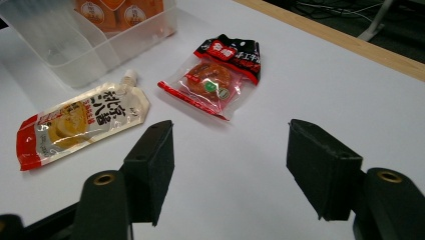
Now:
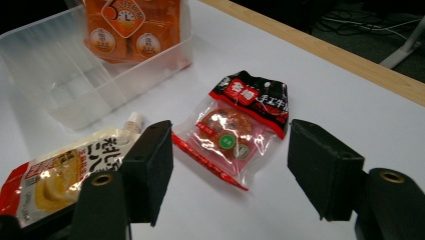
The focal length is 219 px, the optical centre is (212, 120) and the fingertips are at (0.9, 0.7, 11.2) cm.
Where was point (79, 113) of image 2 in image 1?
[79, 72]
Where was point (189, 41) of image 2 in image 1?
[172, 10]
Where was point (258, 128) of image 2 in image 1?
[236, 77]
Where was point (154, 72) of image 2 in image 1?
[144, 38]
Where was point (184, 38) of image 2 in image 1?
[167, 8]
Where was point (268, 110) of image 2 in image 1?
[244, 63]
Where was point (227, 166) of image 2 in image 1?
[211, 106]
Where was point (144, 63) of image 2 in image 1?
[133, 28]
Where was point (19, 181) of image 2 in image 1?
[32, 128]
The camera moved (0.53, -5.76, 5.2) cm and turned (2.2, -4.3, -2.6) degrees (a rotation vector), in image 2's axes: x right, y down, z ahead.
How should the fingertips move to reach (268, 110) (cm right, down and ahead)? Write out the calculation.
In image 1: (244, 63)
Lens distortion: small
Corrected for the turn = (244, 63) rotated by (-2.2, 4.3, 2.6) degrees = (263, 73)
Parallax in y = 73 - 110 = -37 px
Pixels from centre = 73 - 120 = -47 px
Depth = (focal length * move down - pixels from centre * move ahead) / parallax = (219 * (-5.76) - (-47) * 5.2) / (-37) = (-1261.44 - (-244.4)) / (-37) = -1017.04 / (-37) = 27.5 cm
Right of the camera = (x - centre x) * depth / focal length = (268 - 212) * 27.5 / 219 = 7.0 cm
Down from the camera = (y - centre y) * depth / focal length = (110 - 120) * 27.5 / 219 = -1.3 cm
Offset = (right, down, depth) - fingertips = (7.0, -1.3, 27.5) - (0.9, 0.7, 11.2) = (6.1, -2.0, 16.3) cm
Between the fingers? no
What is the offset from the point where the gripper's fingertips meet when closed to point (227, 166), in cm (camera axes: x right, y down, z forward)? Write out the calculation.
In image 1: (211, 106)
Lens distortion: small
Corrected for the turn = (211, 106) rotated by (-2.2, 4.3, 2.6) degrees = (228, 115)
Parallax in y = 115 - 166 = -51 px
Pixels from centre = 115 - 120 = -5 px
Depth = (focal length * move down - pixels from centre * move ahead) / parallax = (219 * (-5.76) - (-5) * 5.2) / (-51) = (-1261.44 - (-26)) / (-51) = -1235.44 / (-51) = 24.2 cm
Right of the camera = (x - centre x) * depth / focal length = (227 - 212) * 24.2 / 219 = 1.7 cm
Down from the camera = (y - centre y) * depth / focal length = (166 - 120) * 24.2 / 219 = 5.1 cm
Offset = (right, down, depth) - fingertips = (1.7, 5.1, 24.2) - (0.9, 0.7, 11.2) = (0.8, 4.4, 13.0) cm
Between the fingers? no
